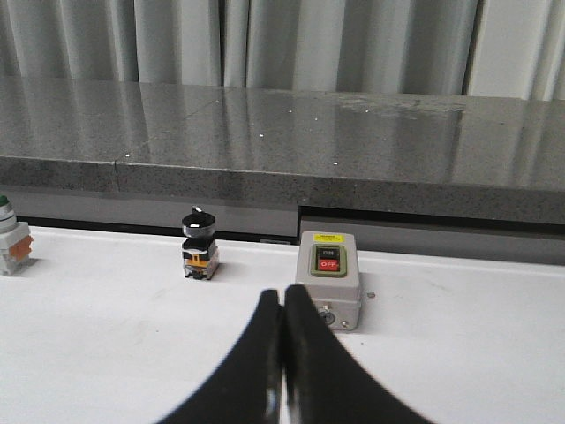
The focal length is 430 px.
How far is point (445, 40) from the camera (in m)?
0.998
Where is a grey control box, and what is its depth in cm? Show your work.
Pixel: (328, 264)
Opposite edges: (296, 280), (358, 280)
Size in the image = 358 − 296 = 62 px
Physical size ≈ 5.5 cm
Distance = focal length × physical size / size in the image = 430 × 5.5 / 62 = 38.1 cm
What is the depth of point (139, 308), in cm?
42.0
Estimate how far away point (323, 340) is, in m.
0.084
